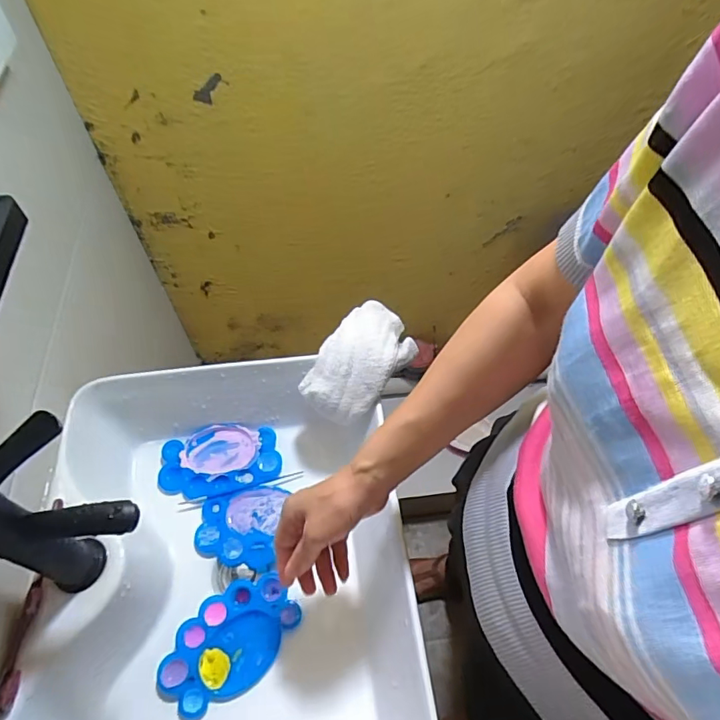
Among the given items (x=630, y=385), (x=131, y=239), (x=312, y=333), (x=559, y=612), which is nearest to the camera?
(x=630, y=385)

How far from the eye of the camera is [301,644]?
1.803 feet

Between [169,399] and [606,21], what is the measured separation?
842 millimetres

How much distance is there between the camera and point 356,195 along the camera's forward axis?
2.989ft

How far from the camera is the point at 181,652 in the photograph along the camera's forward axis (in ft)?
1.729

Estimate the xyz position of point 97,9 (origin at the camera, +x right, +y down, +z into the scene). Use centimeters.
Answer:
(-32.9, -44.0, 61.9)

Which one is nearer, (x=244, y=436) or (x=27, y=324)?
(x=244, y=436)

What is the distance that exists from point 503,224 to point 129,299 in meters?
0.776

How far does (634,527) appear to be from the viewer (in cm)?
24.6

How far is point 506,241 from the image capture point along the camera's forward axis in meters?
1.058

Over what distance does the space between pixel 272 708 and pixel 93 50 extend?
837 mm

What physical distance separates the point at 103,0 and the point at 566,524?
765mm

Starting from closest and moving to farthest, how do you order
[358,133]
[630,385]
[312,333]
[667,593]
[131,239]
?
1. [667,593]
2. [630,385]
3. [358,133]
4. [131,239]
5. [312,333]

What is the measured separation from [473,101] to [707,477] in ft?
2.431

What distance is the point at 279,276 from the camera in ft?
3.453

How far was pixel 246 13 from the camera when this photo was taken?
70.7cm

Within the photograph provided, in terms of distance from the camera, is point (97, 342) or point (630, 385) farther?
point (97, 342)

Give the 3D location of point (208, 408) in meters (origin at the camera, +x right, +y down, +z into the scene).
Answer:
(-0.201, 0.064, 0.655)

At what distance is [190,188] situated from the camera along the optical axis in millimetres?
836

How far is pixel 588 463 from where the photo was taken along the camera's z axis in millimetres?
285

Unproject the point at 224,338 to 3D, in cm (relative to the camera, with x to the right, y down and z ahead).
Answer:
(-32.7, -5.1, 118.7)

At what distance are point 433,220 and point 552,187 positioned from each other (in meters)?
0.238

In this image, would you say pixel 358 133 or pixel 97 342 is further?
pixel 97 342
